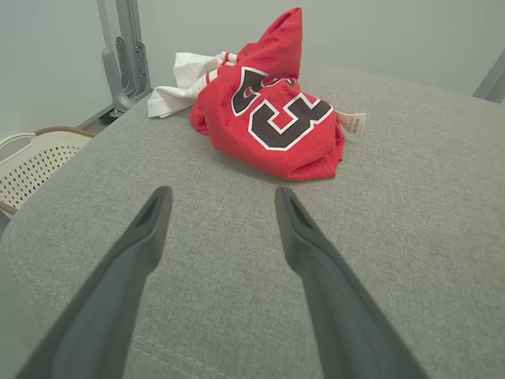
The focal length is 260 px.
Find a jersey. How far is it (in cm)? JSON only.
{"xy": [268, 132], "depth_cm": 20.8}
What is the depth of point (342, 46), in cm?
65.4
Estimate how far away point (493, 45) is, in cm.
54.1
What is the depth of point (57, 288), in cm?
17.0
